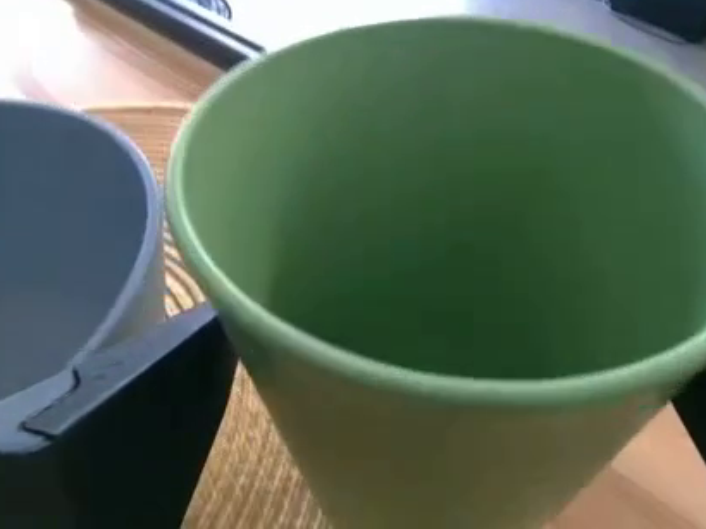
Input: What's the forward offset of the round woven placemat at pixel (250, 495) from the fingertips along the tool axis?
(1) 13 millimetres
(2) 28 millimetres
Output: 2
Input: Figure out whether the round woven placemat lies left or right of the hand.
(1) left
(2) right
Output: 1
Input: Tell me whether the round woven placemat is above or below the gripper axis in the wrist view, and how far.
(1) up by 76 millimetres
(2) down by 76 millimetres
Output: 2
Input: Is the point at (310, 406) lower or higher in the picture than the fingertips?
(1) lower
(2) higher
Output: 1
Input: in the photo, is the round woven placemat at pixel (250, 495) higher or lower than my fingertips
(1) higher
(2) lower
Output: 2
